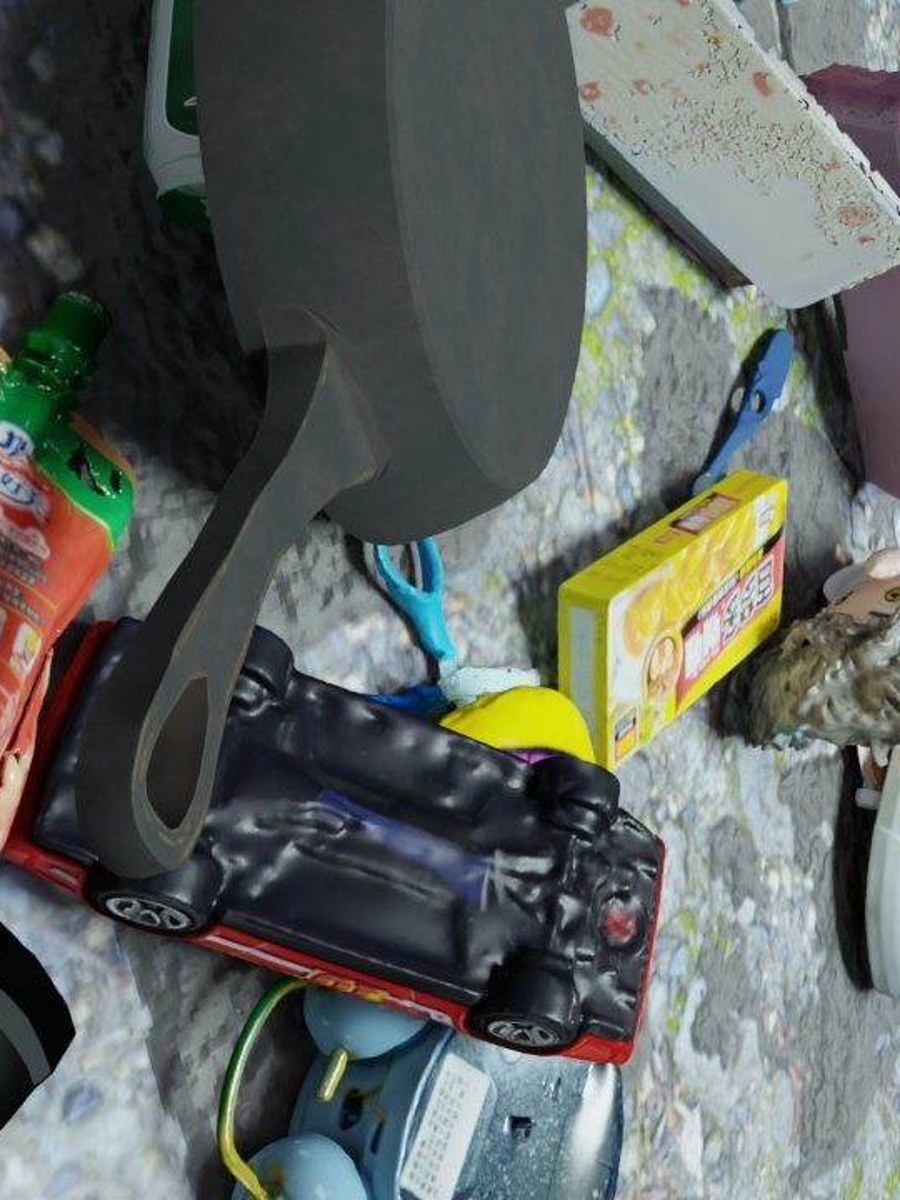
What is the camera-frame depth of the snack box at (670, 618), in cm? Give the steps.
Edge pixels: (556, 683), (787, 489)
True span across the line of sight ≈ 12.5 cm
Span in the image = √((787 - 556)² + (683 - 489)²) = 302 px
Focal length ≈ 1530 px
Depth = focal length × true span / span in the image = 1530 × 12.5 / 302 = 63.3 cm
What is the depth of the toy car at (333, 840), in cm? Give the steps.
Edge pixels: (40, 727), (655, 928)
True span across the line of sight ≈ 18.3 cm
Span in the image = √((655 - 40)² + (928 - 727)²) = 647 px
Depth = focal length × true span / span in the image = 1530 × 18.3 / 647 = 43.3 cm
